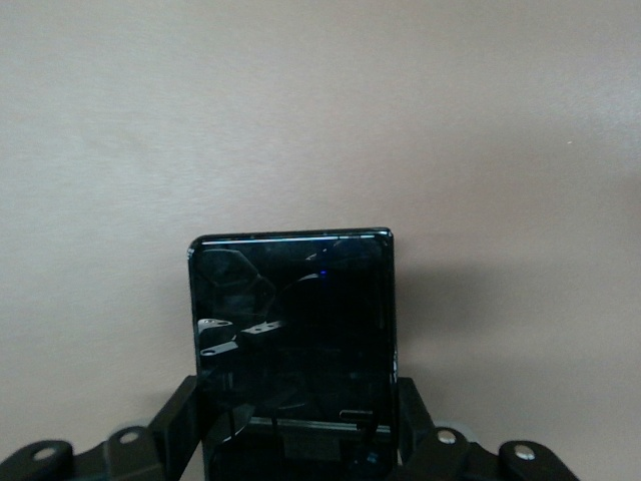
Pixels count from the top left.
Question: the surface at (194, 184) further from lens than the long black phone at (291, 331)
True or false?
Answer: true

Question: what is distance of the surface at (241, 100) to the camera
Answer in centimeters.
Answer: 16.1 cm

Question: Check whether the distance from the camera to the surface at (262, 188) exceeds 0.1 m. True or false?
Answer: true

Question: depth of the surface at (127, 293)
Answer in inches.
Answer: 6.3 in

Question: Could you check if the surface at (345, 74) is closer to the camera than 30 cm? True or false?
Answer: true

